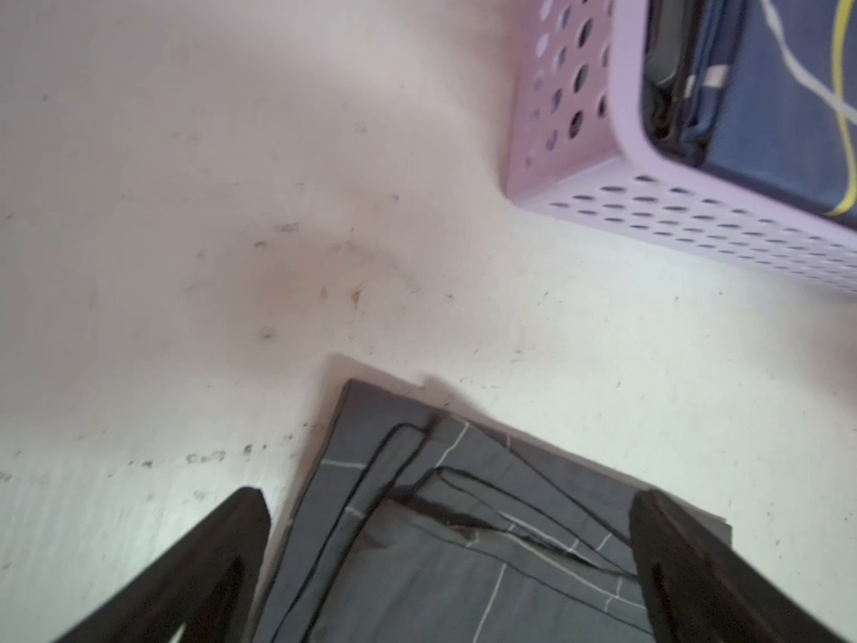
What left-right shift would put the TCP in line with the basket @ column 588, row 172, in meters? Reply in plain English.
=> The left/right gap between the gripper fingers and the basket @ column 588, row 172 measures 0.044 m right.
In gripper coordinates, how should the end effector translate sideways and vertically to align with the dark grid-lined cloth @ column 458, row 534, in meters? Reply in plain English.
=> Aligning the claw with the dark grid-lined cloth @ column 458, row 534 in the tool frame takes 0.005 m right and 0.062 m down.
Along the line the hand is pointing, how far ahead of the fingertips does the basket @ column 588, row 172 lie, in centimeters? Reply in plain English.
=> The approach-axis offset between the TCP and the basket @ column 588, row 172 is 5.8 cm.
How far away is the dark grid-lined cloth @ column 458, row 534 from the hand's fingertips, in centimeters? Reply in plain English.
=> The separation between the fingertips and the dark grid-lined cloth @ column 458, row 534 measures 7.1 cm.
